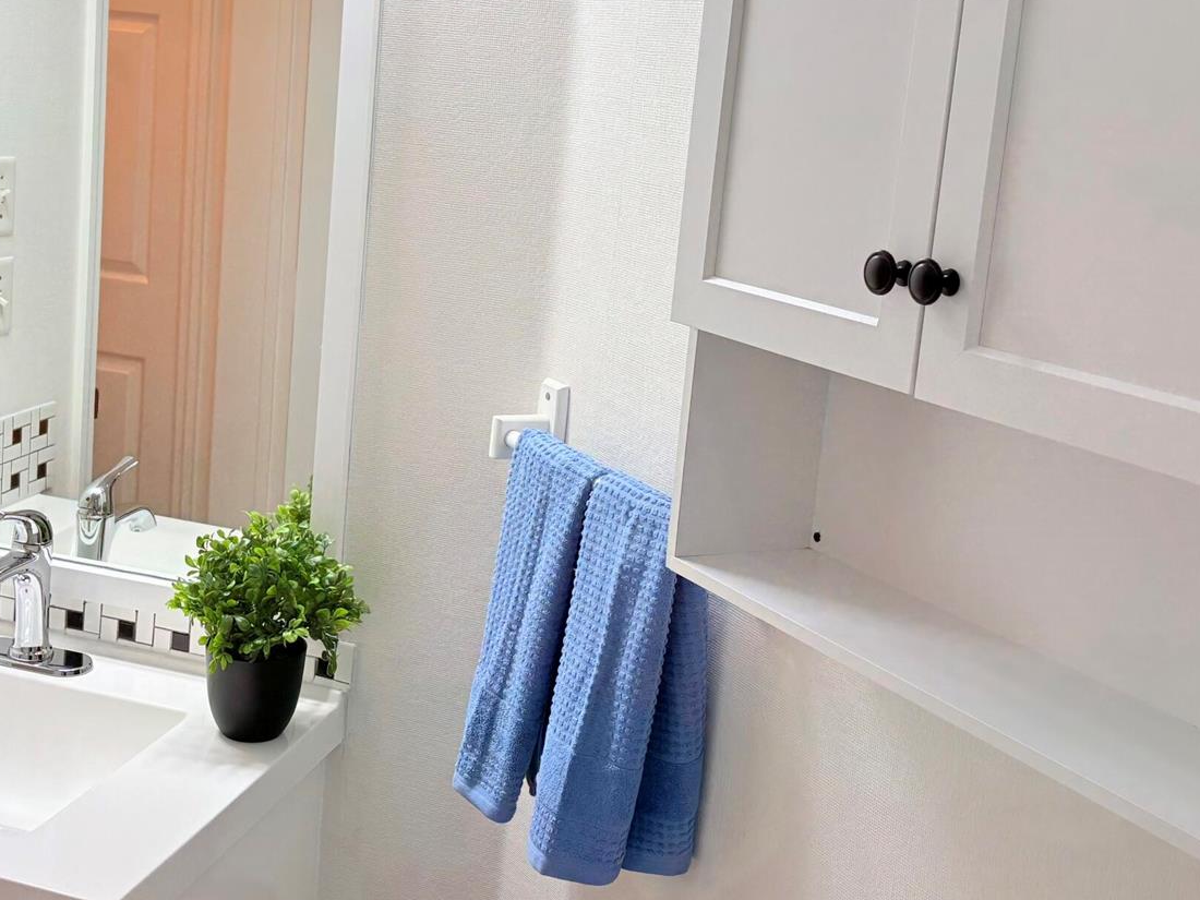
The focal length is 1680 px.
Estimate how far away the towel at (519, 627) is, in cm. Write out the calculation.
Opposite edges: (563, 442), (480, 811)
Actual size ≈ 40.3 cm
Apparent size = √((563 − 480)² + (811 − 442)²) = 378 px
Distance = focal length × actual size / apparent size = 1680 × 40.3 / 378 = 179.1 cm
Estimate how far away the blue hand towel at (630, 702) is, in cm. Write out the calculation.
Opposite edges: (659, 491), (604, 884)
Actual size ≈ 38.6 cm
Apparent size = √((659 − 604)² + (884 − 491)²) = 397 px
Distance = focal length × actual size / apparent size = 1680 × 38.6 / 397 = 163.3 cm
